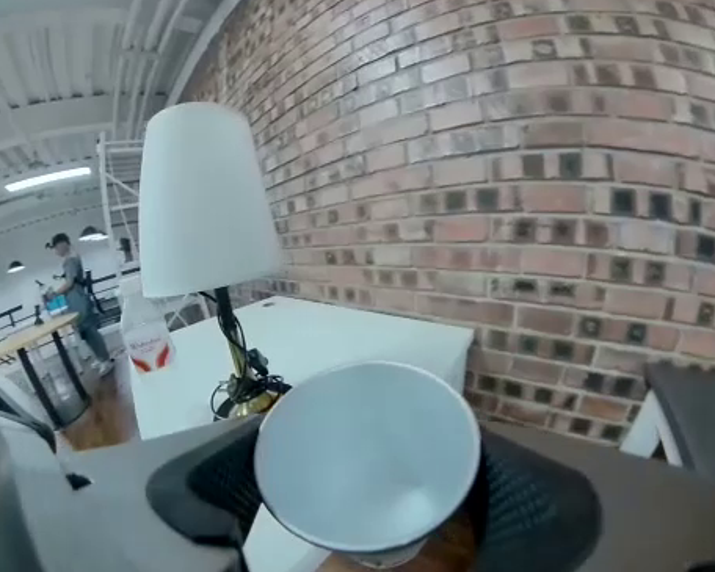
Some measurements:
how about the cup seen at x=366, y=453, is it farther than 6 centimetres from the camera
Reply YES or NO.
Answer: YES
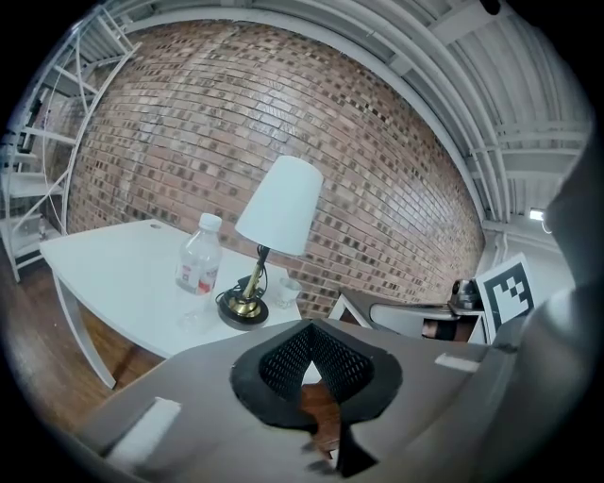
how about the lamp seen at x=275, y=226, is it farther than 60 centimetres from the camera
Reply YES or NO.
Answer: NO
